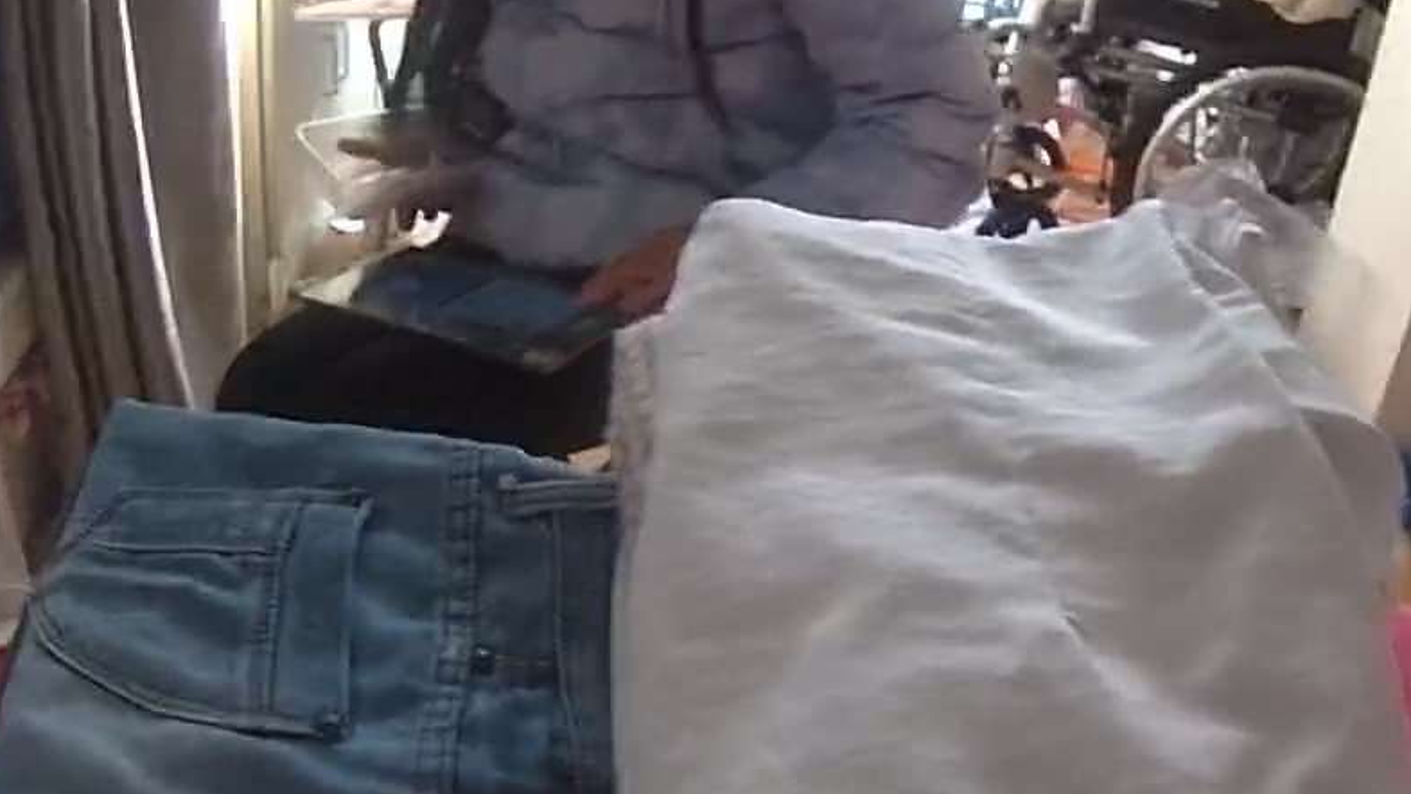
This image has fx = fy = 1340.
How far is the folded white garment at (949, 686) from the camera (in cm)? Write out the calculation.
Physical size ≈ 19.4 cm
Edges: (614, 699), (1395, 670)
Size in pixels = √((1395 - 614)² + (699 - 670)²) = 782 px
Depth = focal length · physical size / size in pixels = 1340 · 19.4 / 782 = 33.2 cm
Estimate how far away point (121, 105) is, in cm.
114.4
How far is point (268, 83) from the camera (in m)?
1.596
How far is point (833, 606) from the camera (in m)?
0.319
